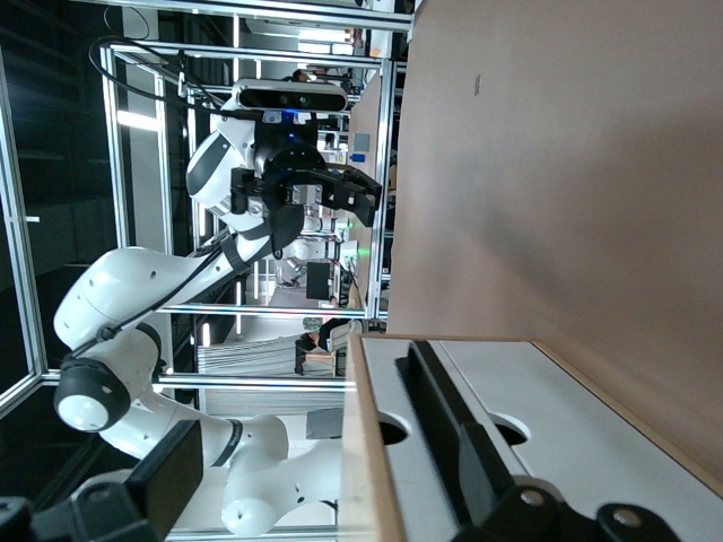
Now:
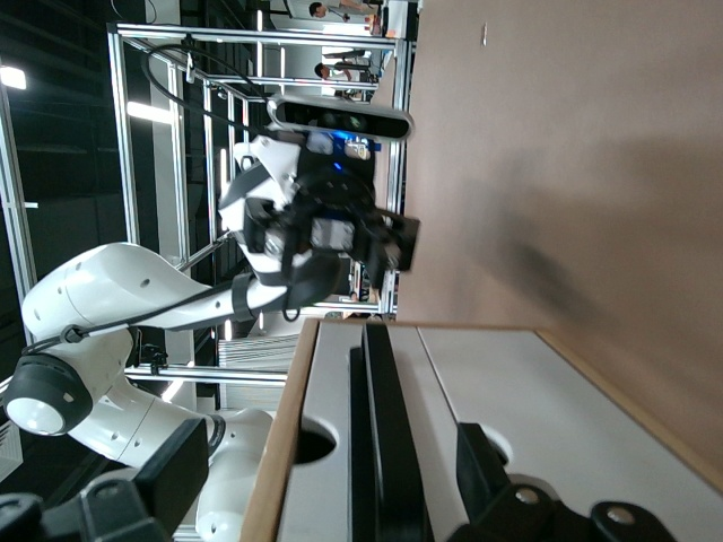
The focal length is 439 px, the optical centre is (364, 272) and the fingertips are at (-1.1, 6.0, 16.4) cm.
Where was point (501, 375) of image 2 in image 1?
[513, 379]
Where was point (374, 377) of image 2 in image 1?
[436, 379]
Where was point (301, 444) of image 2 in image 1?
[382, 431]
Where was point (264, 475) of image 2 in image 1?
[367, 449]
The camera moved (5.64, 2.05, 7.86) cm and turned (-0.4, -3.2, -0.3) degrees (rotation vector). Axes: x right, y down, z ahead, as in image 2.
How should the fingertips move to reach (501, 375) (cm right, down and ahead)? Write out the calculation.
Same point in image 1: (513, 379)
Lens distortion: small
Corrected for the turn = (513, 379) rotated by (0.4, 3.2, 0.3) degrees = (540, 379)
Disparity in x = 540 - 501 = 39 px
Pixels from centre = 540 - 364 = 176 px
Depth = (focal length * move right - pixels from centre * move ahead) / disparity = (439 * 5.64 - 176 * 7.86) / 39 = (2475.96 - 1383.36) / 39 = 1092.6 / 39 = 28.0 cm
Right of the camera = (x - centre x) * depth / focal length = (501 - 364) * 28.0 / 439 = 8.7 cm
Down from the camera = (y - centre y) * depth / focal length = (375 - 272) * 28.0 / 439 = 6.6 cm
From the fingertips = (right, down, depth) - fingertips = (8.7, 6.6, 28.0) - (-1.1, 6.0, 16.4) = (9.8, 0.6, 11.6) cm
Between the fingers? no
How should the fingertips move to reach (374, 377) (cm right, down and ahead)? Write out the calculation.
Same point in image 1: (436, 379)
Lens distortion: small
Corrected for the turn = (436, 379) rotated by (0.4, 3.2, 0.3) degrees = (461, 377)
Disparity in x = 461 - 374 = 87 px
Pixels from centre = 461 - 364 = 97 px
Depth = (focal length * move right - pixels from centre * move ahead) / disparity = (439 * 5.64 - 97 * 7.86) / 87 = (2475.96 - 762.42) / 87 = 1713.54 / 87 = 19.7 cm
Right of the camera = (x - centre x) * depth / focal length = (374 - 364) * 19.7 / 439 = 0.4 cm
Down from the camera = (y - centre y) * depth / focal length = (377 - 272) * 19.7 / 439 = 4.7 cm
From the fingertips = (right, down, depth) - fingertips = (0.4, 4.7, 19.7) - (-1.1, 6.0, 16.4) = (1.5, -1.3, 3.3) cm
Between the fingers? no
